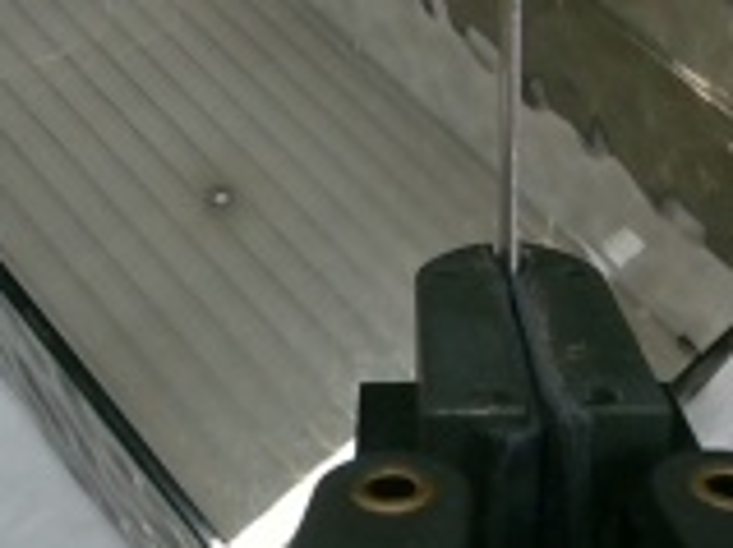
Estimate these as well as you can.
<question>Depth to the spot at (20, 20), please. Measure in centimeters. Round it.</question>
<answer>The z-distance from the camera to the spot at (20, 20) is 32 cm.</answer>
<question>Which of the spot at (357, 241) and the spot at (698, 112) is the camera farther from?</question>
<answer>In this photo, of the spot at (357, 241) and the spot at (698, 112), the more distant one is the spot at (357, 241).</answer>
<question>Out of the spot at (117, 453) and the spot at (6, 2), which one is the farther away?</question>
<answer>When the spot at (117, 453) and the spot at (6, 2) are compared by camera distance, the farther is the spot at (6, 2).</answer>
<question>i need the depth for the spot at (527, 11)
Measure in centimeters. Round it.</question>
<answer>The spot at (527, 11) sits 26 cm from the camera.</answer>
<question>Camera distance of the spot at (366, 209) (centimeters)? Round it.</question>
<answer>Relative to the camera, the spot at (366, 209) sits at a depth of 29 cm.</answer>
